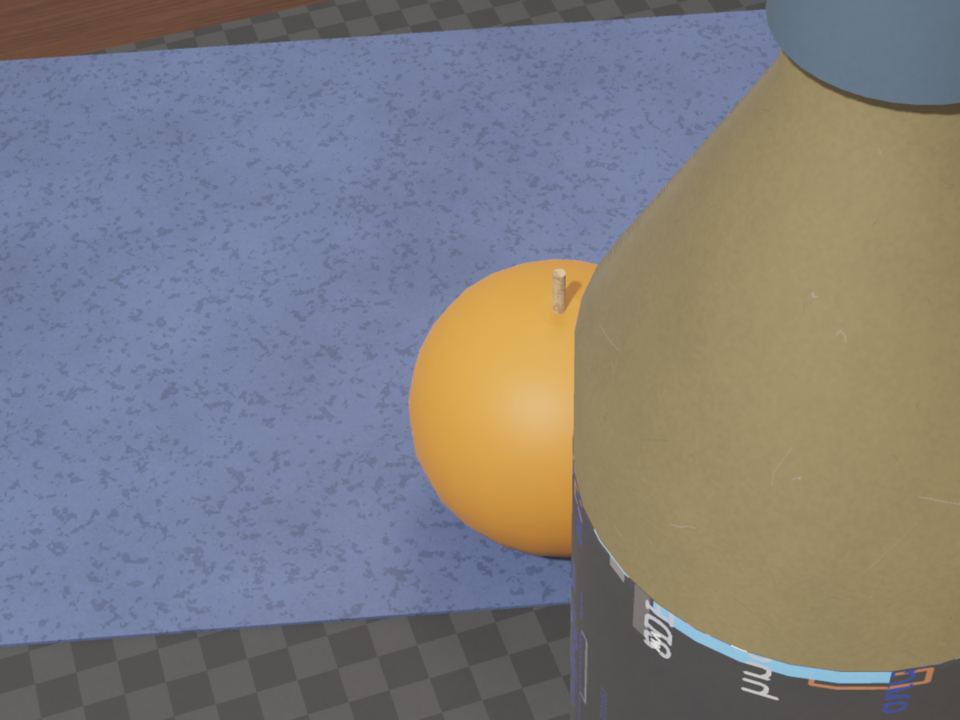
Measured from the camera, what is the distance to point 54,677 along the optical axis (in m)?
0.365

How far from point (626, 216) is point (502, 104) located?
0.185 ft

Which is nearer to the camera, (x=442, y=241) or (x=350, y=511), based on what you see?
(x=350, y=511)

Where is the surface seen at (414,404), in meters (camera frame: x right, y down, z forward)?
(-0.013, 0.009, 0.363)

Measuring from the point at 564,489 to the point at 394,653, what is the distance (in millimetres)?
54

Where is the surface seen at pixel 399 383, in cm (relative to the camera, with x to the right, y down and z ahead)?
(-1.9, 0.6, 41.7)

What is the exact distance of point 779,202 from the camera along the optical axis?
191 mm

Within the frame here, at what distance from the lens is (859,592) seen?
20.3cm

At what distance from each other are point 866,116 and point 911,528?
4.8 cm

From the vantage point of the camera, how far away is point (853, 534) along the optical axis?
0.198m

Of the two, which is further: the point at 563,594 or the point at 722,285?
the point at 563,594

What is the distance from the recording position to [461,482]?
0.353 meters

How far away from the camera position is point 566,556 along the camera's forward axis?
1.202 ft

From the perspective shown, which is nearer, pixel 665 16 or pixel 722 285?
pixel 722 285

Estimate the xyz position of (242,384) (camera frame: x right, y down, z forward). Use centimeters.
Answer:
(-5.6, 0.6, 41.9)

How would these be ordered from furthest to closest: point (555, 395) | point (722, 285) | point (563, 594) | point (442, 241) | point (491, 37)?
1. point (491, 37)
2. point (442, 241)
3. point (563, 594)
4. point (555, 395)
5. point (722, 285)

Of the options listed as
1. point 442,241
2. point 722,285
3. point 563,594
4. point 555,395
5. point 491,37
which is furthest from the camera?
point 491,37

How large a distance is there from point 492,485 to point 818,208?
16.8 centimetres

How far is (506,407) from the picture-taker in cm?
34.3

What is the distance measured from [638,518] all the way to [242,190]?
0.272 metres

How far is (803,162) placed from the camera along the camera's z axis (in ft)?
0.618

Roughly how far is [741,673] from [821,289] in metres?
0.056

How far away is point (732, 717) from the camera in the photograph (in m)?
0.228
